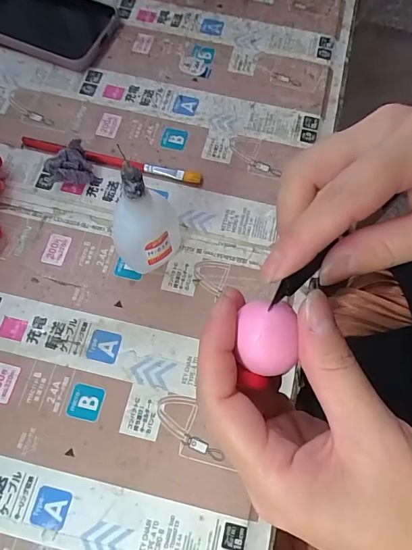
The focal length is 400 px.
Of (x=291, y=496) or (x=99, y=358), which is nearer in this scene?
(x=291, y=496)

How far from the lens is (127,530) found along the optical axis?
225mm

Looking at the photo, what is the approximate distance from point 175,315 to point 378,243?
0.497 feet

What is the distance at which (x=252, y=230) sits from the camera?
0.296 m

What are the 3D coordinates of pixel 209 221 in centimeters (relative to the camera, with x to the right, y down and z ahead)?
(0.3, -4.0, 29.8)

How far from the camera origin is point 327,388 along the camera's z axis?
0.135m

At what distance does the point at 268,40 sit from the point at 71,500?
0.400m

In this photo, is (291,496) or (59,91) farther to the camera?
(59,91)

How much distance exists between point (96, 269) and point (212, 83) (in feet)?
0.644

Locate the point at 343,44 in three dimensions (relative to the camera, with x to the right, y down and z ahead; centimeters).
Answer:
(13.0, -21.8, 37.5)

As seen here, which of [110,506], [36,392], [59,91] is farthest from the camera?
[59,91]

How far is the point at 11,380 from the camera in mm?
255

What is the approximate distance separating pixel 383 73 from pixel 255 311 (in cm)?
146.1

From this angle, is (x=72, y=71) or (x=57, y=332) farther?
(x=72, y=71)

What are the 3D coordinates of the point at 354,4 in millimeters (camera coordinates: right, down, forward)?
(150, -274, 400)

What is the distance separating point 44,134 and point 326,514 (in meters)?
0.324

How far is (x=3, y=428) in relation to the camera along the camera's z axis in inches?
9.59

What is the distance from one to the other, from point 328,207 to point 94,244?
0.195 meters

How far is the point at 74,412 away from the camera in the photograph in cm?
24.8

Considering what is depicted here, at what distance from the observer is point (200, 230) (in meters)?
0.295

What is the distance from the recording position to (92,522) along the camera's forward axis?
22.6 cm

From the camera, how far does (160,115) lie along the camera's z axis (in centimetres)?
33.5

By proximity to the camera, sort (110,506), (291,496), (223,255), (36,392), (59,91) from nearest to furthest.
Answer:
(291,496)
(110,506)
(36,392)
(223,255)
(59,91)
